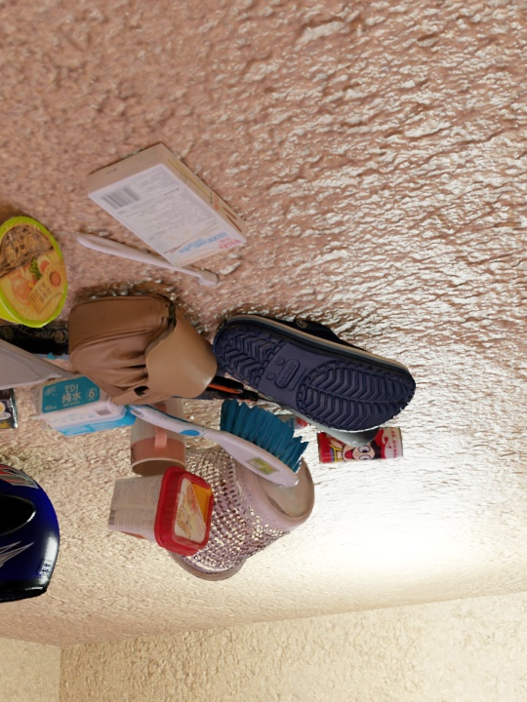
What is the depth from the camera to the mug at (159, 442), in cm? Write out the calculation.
Edge pixels: (157, 403), (157, 475)
Real size parallel to the image plane ≈ 10.5 cm
Apparent size = 475 − 403 = 72 px
Focal length ≈ 900 px
Depth = focal length × real size / apparent size = 900 × 10.5 / 72 = 131.2 cm
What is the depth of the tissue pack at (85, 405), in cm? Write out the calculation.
Edge pixels: (38, 390), (135, 419)
Real size parallel to the image plane ≈ 14.2 cm
Apparent size = √((135 − 38)² + (419 − 390)²) = 101 px
Depth = focal length × real size / apparent size = 900 × 14.2 / 101 = 126.5 cm
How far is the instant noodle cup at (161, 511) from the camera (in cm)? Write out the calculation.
Edge pixels: (110, 509), (212, 509)
Real size parallel to the image plane ≈ 14.9 cm
Apparent size = 212 − 110 = 102 px
Depth = focal length × real size / apparent size = 900 × 14.9 / 102 = 131.5 cm
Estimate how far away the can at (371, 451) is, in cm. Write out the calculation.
Edge pixels: (317, 448), (402, 442)
Real size parallel to the image plane ≈ 13.7 cm
Apparent size = √((402 − 317)² + (448 − 442)²) = 85 px
Depth = focal length × real size / apparent size = 900 × 13.7 / 85 = 145.1 cm
